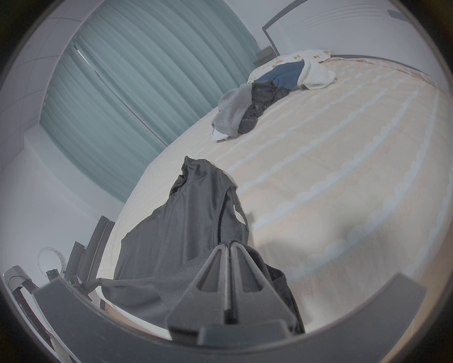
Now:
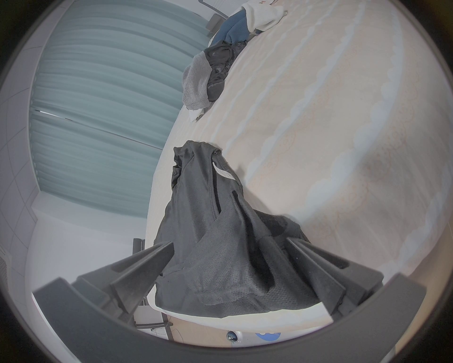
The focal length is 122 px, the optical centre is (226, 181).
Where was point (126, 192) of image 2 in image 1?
[115, 168]
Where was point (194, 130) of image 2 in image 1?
[211, 150]
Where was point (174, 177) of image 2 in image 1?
[176, 185]
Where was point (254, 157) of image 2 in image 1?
[268, 212]
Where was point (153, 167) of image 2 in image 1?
[150, 158]
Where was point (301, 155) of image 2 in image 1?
[308, 229]
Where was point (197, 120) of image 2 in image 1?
[217, 142]
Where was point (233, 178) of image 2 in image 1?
[244, 222]
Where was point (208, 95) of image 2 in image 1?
[239, 127]
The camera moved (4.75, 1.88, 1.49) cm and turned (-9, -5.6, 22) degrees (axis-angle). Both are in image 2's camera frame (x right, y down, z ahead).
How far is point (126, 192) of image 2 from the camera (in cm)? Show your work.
Same point in image 1: (115, 168)
Lens distortion: too large to triangulate
Depth by eye ≈ 181.3 cm
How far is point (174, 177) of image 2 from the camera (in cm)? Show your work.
Same point in image 1: (176, 185)
Lens distortion: small
With the camera's turn undone = (176, 185) rotated by (9, 5.6, -22) degrees = (191, 182)
Parallax in x = 191 - 174 = 17 px
Pixels from centre = 191 - 226 = -35 px
Depth = (focal length × move right - pixels from centre × move ahead) / parallax = (122 × 4.75 - (-35) × 1.49) / 17 = (579.5 - (-52.15)) / 17 = 631.65 / 17 = 37.2 cm
